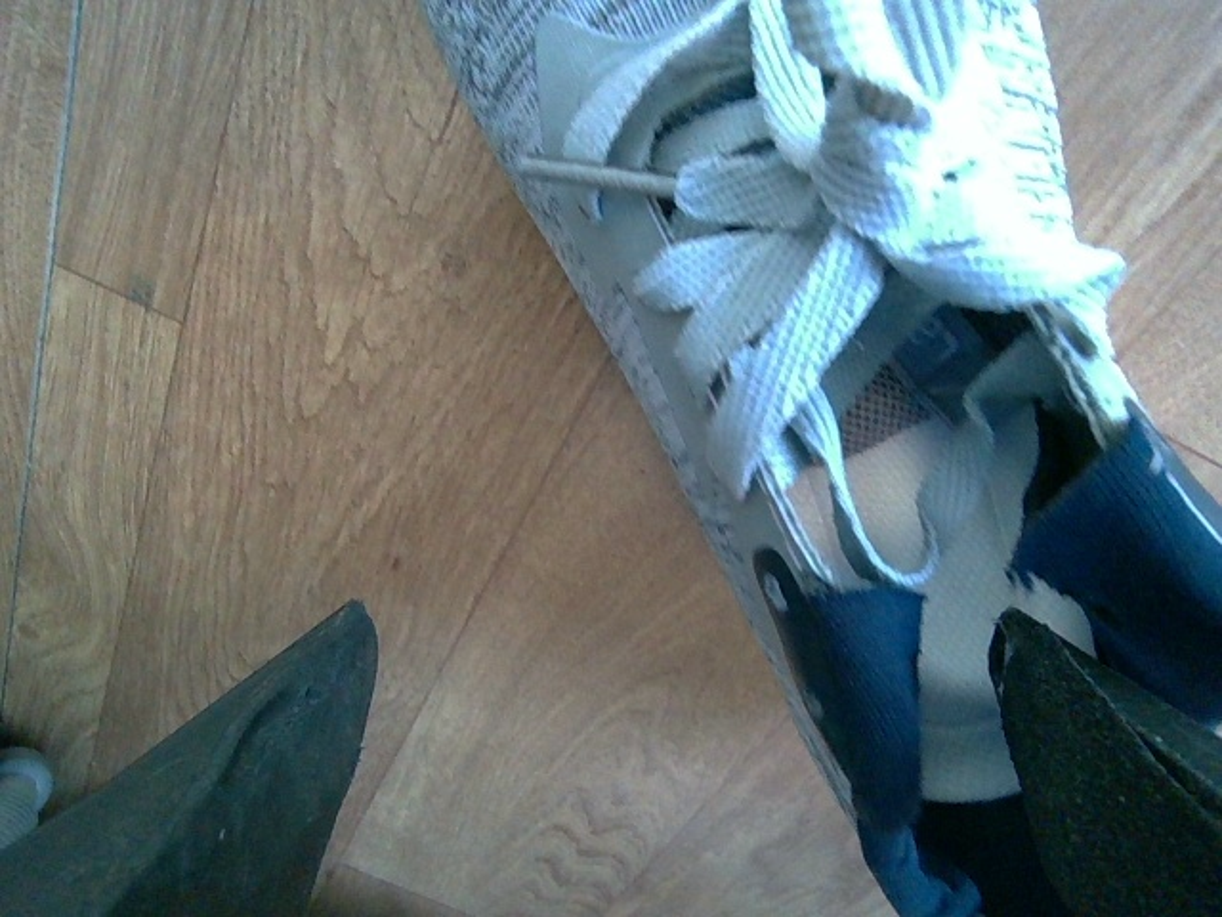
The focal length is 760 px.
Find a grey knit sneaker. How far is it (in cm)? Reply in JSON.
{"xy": [799, 205], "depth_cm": 8.3}
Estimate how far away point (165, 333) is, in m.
0.207
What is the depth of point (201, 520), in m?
0.240
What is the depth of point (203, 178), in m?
0.184
